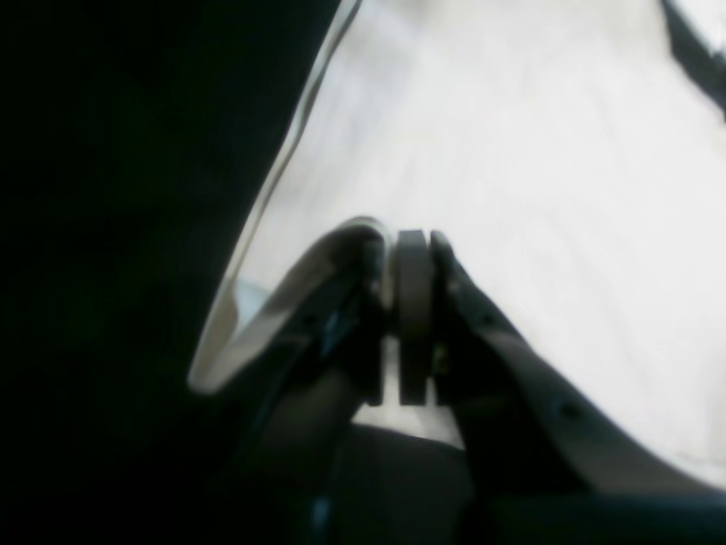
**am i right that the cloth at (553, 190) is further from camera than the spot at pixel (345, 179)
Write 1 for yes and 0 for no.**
1

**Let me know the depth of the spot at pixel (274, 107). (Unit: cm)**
20.3 centimetres.

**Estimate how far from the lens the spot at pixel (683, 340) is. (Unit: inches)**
12.5 inches.

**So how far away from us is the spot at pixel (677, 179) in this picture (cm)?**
35.4 centimetres.

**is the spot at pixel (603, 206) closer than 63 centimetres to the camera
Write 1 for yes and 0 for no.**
1

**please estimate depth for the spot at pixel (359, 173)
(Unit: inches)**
8.5 inches.

